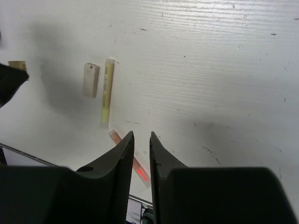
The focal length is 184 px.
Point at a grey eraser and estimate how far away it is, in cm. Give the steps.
Pixel: (90, 80)
Edge pixels: (89, 97), (92, 63)
Size in the image = sqrt((92 - 89)**2 + (97 - 63)**2) = 34 px
True size ~ 5.5 cm
Distance from the camera = focal length * true size / size in the image = 184 * 5.5 / 34 = 29.8 cm
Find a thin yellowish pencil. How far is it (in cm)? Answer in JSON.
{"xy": [107, 96], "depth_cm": 29.0}
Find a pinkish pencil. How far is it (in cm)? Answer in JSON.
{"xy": [115, 137], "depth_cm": 31.6}
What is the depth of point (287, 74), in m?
0.199
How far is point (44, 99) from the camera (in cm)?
36.3
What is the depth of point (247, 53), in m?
0.207
